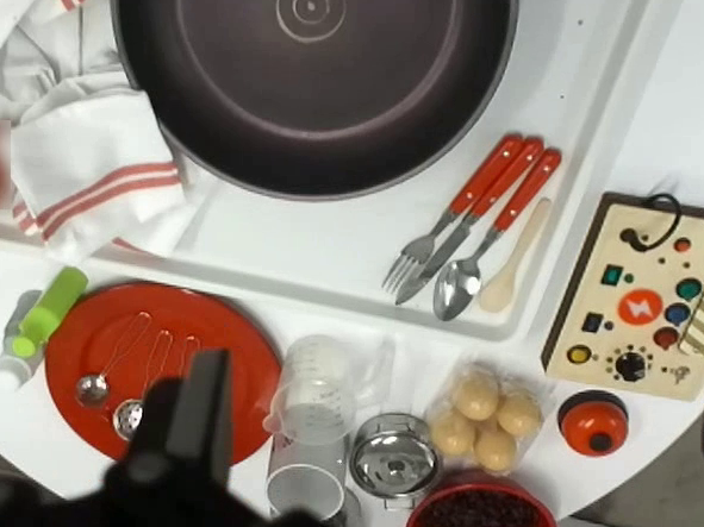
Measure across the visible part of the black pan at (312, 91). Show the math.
Physical size: about 31.2 cm
Opposite edges: (113, 25), (512, 25)
Apparent size = 512 - 113 = 399 px
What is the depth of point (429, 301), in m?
0.853
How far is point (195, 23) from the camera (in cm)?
73.7
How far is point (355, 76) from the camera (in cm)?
74.7
